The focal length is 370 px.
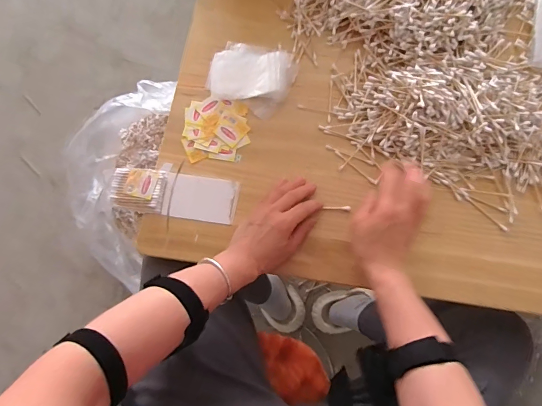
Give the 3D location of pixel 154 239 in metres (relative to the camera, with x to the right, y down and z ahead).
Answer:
(-0.155, 0.048, 0.501)

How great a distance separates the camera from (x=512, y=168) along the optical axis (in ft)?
1.566

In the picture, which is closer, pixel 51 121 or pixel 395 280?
pixel 395 280

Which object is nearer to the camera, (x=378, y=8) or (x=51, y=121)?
(x=378, y=8)

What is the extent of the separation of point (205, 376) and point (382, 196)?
11.98 inches

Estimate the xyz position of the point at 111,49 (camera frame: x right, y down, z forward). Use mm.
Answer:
(-484, -469, 1132)

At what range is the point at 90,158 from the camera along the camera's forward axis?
0.848m

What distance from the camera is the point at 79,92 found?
1094 millimetres

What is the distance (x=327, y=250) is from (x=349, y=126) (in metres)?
0.178

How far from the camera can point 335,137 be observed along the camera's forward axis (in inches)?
20.24

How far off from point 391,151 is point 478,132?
0.113 metres

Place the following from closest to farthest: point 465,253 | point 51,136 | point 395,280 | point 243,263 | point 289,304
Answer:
point 395,280
point 243,263
point 465,253
point 289,304
point 51,136

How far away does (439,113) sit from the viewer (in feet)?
1.568

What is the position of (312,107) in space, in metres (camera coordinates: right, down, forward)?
(0.061, -0.140, 0.526)

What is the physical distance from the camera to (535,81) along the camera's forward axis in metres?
0.503

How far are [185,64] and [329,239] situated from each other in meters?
0.333

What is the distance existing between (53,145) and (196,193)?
806mm

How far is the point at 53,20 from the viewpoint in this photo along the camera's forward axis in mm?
1159

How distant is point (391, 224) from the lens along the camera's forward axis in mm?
419

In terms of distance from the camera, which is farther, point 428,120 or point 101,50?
point 101,50

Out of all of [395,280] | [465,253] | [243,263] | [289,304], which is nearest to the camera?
[395,280]

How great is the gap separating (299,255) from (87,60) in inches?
38.97

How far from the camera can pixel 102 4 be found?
3.884ft
